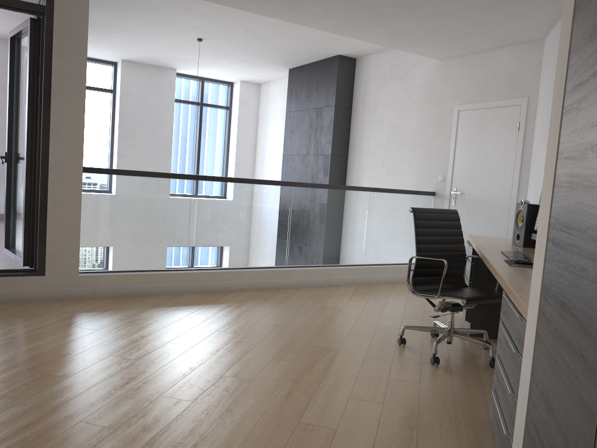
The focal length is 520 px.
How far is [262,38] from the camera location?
23.2 ft

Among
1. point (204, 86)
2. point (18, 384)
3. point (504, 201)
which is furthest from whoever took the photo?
point (204, 86)

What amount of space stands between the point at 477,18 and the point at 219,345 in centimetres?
365

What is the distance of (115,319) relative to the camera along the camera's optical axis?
3.81m

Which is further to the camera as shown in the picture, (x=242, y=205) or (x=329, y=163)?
(x=329, y=163)

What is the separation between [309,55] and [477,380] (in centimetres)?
593

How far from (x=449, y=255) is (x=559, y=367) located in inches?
97.9

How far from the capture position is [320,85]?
803 centimetres

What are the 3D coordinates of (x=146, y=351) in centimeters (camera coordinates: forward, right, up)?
(320, -94, -79)

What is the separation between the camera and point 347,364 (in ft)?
10.6

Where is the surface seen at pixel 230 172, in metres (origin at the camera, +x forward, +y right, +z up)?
(10.66, -1.40, 1.06)

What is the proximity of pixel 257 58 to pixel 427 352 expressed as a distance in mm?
6039

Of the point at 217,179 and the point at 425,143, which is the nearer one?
the point at 217,179

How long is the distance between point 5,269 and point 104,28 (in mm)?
4349

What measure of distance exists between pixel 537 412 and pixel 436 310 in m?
2.03

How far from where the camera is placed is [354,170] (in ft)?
25.5

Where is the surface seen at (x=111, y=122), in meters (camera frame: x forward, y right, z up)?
(9.56, -3.47, 1.88)

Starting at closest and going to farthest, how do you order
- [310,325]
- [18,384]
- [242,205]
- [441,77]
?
[18,384], [310,325], [242,205], [441,77]

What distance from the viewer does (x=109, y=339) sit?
3.37 metres

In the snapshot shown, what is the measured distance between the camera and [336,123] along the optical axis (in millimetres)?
7741

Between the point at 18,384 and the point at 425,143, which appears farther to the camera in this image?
the point at 425,143

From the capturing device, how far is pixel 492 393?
226cm

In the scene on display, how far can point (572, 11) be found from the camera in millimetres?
1520
